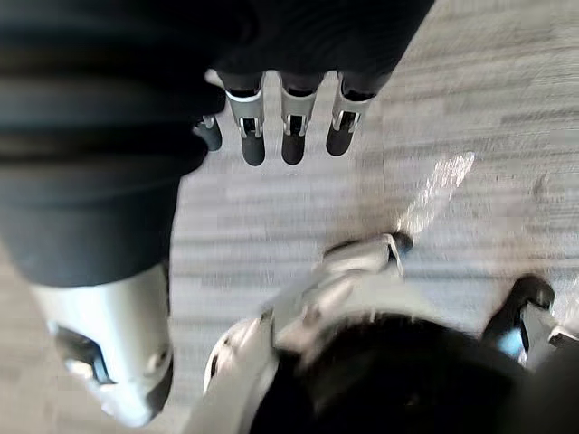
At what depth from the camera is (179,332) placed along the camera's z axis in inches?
32.48

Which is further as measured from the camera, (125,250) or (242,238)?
(242,238)

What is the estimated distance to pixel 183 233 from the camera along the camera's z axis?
0.889m

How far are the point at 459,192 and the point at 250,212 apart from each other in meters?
0.539

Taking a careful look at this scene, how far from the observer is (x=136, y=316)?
7.5 centimetres

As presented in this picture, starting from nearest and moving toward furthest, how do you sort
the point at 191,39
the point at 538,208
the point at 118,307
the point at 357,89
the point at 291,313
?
the point at 191,39 < the point at 118,307 < the point at 357,89 < the point at 291,313 < the point at 538,208

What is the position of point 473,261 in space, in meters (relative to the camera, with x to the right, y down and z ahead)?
(0.426, 0.075, 0.608)

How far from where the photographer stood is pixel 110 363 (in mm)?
77

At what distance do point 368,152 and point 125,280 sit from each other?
738 mm

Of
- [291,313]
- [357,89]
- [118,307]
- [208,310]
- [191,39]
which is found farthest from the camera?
[208,310]

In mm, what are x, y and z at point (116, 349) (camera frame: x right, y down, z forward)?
(-46, 34, 76)

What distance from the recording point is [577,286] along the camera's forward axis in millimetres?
553

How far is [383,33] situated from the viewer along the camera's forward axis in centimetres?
6.5

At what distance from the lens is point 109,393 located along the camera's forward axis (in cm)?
8.5

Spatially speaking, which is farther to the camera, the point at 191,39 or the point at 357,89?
the point at 357,89

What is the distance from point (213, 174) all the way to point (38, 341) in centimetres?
73.3

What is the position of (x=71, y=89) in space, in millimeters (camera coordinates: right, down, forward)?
(-34, -23, 44)

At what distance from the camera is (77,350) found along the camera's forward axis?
2.90 inches

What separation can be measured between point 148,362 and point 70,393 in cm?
98.5

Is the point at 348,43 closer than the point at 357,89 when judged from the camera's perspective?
Yes

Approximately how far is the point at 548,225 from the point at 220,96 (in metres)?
0.783

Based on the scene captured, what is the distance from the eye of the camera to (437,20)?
73.2cm

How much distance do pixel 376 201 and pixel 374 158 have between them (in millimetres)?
116
